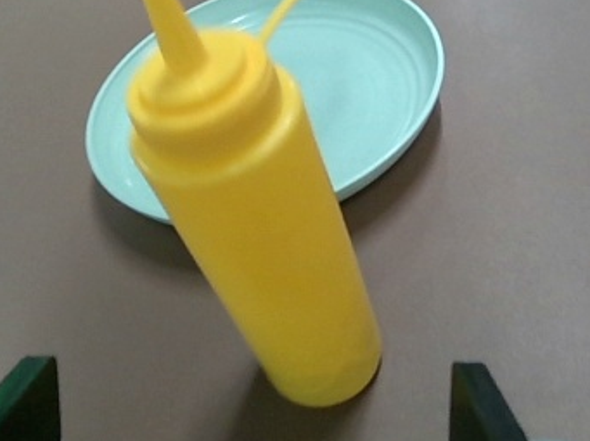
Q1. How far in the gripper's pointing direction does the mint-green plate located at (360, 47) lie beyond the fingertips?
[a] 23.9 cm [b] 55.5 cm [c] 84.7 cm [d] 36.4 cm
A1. a

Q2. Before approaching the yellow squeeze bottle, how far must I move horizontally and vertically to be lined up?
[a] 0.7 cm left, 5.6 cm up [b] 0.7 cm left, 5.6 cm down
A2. a

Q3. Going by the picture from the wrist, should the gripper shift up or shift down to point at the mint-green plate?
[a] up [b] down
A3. a

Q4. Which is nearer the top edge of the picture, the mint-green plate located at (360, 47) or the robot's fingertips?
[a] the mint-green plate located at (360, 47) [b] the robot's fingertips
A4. a

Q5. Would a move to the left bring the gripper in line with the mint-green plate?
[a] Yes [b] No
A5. b

